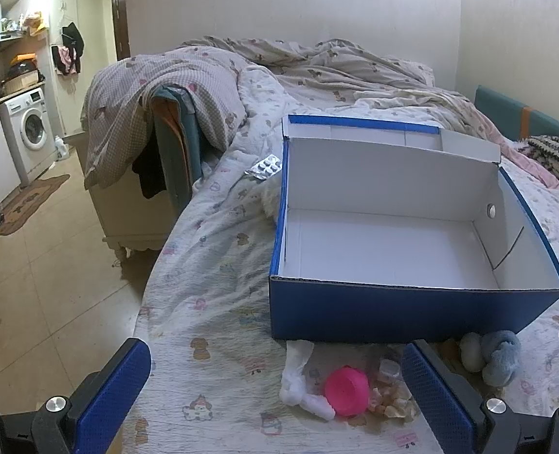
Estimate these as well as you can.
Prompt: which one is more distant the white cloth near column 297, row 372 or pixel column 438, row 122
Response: Pixel column 438, row 122, by depth.

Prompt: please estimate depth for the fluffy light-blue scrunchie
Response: Estimated at 20.7 cm.

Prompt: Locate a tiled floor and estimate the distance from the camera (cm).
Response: column 51, row 301, 95.1 cm

